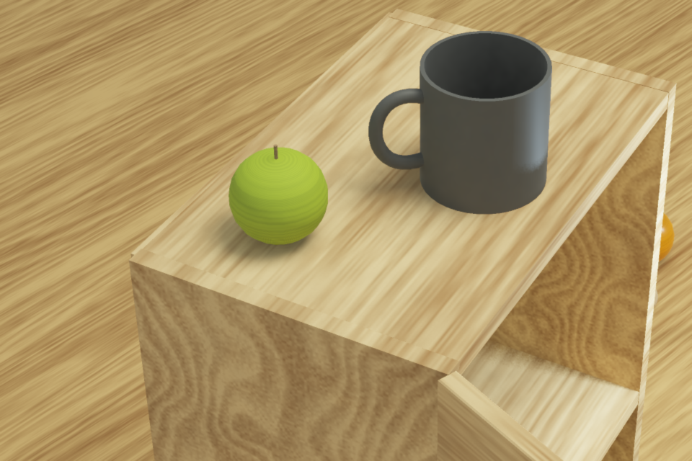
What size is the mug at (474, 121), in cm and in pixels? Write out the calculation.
Real size ≈ 11.9 cm
Opposite edges: (370, 116), (549, 126)
Size in pixels = √((549 - 370)² + (126 - 116)²) = 179 px
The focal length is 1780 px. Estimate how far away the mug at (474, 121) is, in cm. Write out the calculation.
Distance from the camera = focal length · real size / size in pixels = 1780 · 11.9 / 179 = 118.3 cm
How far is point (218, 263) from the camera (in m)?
1.160
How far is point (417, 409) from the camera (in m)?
1.100
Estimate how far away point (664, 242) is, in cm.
208.3
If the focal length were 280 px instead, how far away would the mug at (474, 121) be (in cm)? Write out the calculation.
Distance from the camera = focal length · real size / size in pixels = 280 · 11.9 / 179 = 18.6 cm
